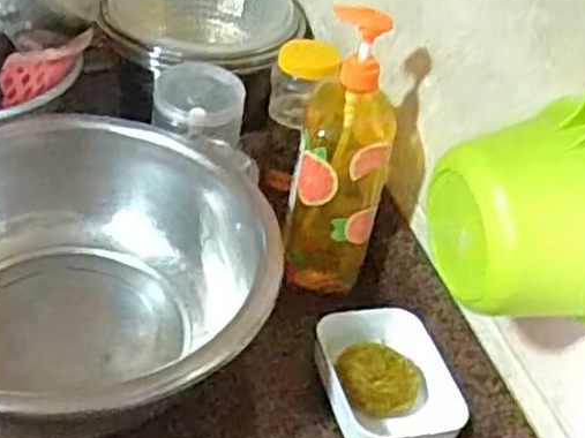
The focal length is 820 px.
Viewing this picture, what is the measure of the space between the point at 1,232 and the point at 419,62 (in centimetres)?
46.2

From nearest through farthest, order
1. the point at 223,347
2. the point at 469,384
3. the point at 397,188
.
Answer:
1. the point at 223,347
2. the point at 469,384
3. the point at 397,188

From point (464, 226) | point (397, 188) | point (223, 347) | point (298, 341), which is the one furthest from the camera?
point (397, 188)

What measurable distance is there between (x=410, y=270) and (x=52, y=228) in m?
0.37

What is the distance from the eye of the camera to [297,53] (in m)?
0.93

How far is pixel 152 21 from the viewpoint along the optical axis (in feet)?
4.02

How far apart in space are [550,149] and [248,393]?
0.35 meters

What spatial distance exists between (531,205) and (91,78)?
0.78 metres

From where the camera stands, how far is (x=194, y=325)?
837 mm

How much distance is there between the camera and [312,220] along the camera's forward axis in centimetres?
88.3

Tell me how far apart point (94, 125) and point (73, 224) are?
0.11m

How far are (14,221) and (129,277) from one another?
0.13m

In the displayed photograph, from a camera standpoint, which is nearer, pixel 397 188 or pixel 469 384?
pixel 469 384

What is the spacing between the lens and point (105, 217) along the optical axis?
861 mm

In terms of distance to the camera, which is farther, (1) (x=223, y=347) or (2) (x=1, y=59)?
(2) (x=1, y=59)

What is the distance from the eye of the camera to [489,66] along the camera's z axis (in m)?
0.73

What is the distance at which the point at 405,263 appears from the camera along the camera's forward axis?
83.3cm

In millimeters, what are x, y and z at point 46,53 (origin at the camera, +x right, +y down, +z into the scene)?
(-269, -182, 875)

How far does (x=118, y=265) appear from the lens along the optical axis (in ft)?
2.83

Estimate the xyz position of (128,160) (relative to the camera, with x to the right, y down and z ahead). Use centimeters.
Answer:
(-17.6, -6.3, 86.4)

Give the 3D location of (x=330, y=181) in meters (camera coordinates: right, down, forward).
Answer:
(0.036, -0.036, 0.783)

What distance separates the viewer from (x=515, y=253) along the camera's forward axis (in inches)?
21.71

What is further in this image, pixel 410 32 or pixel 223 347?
pixel 410 32
